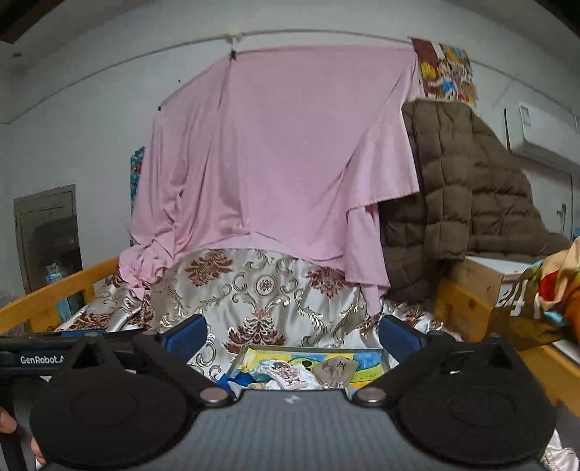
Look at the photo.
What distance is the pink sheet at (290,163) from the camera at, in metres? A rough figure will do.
1.07

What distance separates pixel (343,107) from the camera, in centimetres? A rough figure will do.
103

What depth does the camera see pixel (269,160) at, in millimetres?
1074

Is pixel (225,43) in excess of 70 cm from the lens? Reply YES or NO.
YES

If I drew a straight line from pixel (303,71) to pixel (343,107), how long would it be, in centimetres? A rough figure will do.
26

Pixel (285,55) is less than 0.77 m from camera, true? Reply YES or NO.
NO

